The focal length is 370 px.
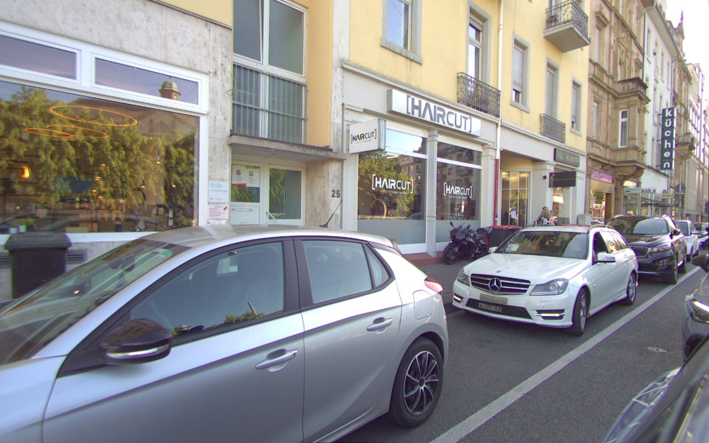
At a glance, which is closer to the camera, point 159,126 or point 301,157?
point 301,157

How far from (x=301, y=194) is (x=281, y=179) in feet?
4.32

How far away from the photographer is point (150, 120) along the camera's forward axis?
30.3ft

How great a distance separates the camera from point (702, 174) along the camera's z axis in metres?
48.0

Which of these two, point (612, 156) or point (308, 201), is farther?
point (612, 156)

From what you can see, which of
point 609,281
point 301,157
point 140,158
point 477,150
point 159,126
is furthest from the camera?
point 477,150

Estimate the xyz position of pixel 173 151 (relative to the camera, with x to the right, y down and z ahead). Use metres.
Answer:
(-3.75, -1.35, 7.78)

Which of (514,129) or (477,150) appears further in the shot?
(514,129)

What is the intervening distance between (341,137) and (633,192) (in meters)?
24.4

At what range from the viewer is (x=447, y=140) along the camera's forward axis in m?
10.7

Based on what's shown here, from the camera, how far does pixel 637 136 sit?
20495 millimetres

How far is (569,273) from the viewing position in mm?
4805

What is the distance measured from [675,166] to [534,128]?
105ft

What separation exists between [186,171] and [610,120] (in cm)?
2247

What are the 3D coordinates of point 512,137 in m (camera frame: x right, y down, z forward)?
(5.75, -2.71, 12.95)

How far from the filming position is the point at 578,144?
17177mm

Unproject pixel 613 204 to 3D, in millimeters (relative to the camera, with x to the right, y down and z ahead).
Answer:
(15256, -699, 21157)

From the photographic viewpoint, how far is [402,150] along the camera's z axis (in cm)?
945

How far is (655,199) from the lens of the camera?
94.5 ft

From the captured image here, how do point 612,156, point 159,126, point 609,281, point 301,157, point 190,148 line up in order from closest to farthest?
1. point 609,281
2. point 190,148
3. point 301,157
4. point 159,126
5. point 612,156

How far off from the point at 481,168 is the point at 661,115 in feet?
90.4

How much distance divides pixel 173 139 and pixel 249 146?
224 cm

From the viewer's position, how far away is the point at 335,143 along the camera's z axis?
774 cm
